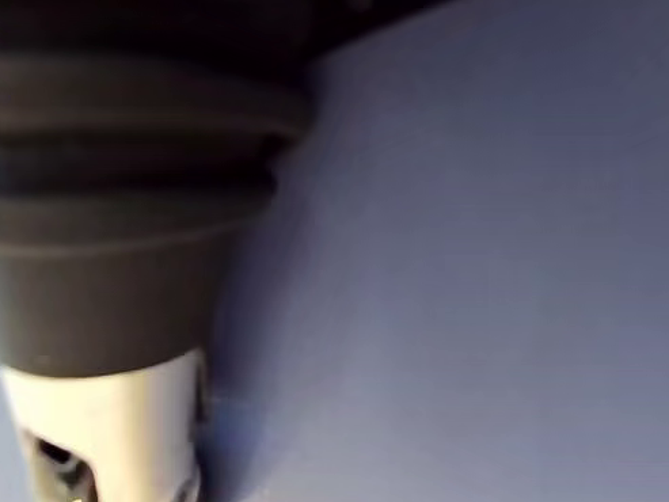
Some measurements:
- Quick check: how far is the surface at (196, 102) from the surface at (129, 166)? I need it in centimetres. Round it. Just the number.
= 2
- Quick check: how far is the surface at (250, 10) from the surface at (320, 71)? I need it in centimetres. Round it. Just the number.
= 5
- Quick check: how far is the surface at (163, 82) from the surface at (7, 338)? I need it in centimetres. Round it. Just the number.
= 8
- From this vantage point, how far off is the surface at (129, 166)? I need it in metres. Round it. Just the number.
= 0.09
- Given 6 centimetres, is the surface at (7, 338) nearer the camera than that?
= no
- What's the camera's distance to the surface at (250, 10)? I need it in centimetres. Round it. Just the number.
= 7
